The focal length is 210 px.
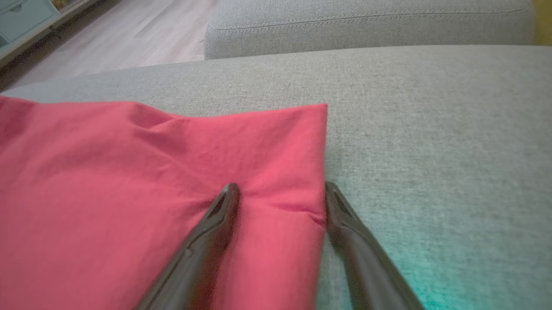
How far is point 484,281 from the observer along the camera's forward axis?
0.069 meters

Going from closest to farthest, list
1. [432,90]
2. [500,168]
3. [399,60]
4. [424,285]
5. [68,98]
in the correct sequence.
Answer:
[424,285]
[500,168]
[432,90]
[399,60]
[68,98]

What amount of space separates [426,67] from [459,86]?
0.102ft

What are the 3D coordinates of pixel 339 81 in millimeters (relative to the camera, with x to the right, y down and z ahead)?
(45, -66, 153)

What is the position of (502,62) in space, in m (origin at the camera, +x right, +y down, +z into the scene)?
(0.168, -0.081, 0.147)

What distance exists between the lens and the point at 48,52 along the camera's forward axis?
1.506 metres

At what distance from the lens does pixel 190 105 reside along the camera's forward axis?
0.158 metres

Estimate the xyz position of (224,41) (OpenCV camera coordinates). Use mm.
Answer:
(-89, -227, 364)

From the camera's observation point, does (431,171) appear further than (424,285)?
Yes

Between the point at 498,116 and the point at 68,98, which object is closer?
the point at 498,116

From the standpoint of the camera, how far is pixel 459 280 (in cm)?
7.1

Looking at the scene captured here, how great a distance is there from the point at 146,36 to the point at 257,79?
158.0 centimetres

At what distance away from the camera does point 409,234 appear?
0.267 ft

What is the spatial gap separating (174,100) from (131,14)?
86.78 inches

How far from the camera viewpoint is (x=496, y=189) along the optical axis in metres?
0.086

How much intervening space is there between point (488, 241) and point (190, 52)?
1280 mm

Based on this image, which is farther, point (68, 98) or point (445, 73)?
point (68, 98)

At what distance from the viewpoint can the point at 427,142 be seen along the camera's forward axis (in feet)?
0.348

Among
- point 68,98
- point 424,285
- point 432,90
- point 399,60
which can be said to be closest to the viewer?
point 424,285

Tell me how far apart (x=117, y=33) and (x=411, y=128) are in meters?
2.007

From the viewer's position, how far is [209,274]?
0.070 metres

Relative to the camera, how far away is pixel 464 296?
6.8 cm

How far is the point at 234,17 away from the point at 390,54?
295 millimetres
